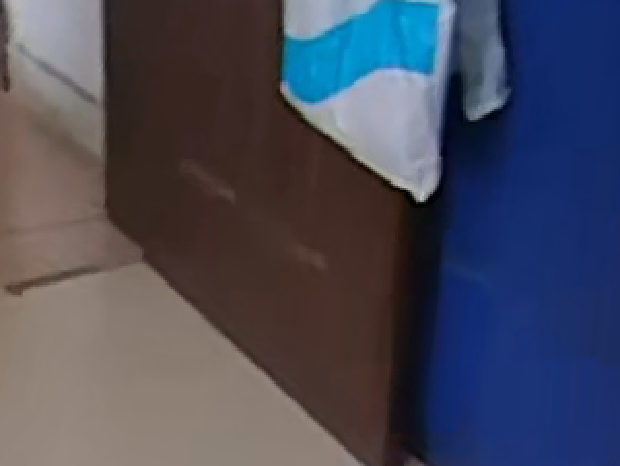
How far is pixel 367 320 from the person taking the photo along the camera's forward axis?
175.0cm

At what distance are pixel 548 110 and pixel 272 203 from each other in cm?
37.7

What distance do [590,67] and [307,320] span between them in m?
0.498

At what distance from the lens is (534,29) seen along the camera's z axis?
1.599 meters

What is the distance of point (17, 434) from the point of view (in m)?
1.753

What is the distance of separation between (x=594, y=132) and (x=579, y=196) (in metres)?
0.086

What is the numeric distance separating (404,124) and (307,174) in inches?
8.23

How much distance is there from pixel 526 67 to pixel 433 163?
7.55 inches

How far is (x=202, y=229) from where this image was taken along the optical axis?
176.4 centimetres

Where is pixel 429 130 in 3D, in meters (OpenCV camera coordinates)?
(0.137, -0.117, 1.502)

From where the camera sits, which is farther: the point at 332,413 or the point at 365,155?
the point at 332,413

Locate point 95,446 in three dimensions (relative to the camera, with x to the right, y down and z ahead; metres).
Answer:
(-0.287, 0.285, 1.756)

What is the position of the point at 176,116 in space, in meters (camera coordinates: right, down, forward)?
(-0.175, -0.153, 1.703)

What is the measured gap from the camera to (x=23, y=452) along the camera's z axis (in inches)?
68.51

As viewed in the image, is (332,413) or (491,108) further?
(332,413)

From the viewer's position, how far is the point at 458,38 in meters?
1.481

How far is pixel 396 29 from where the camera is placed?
4.838 feet

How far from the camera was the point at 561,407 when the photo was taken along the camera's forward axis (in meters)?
1.772

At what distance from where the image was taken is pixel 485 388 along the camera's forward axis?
1.773m

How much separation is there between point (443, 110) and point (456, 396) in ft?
1.498
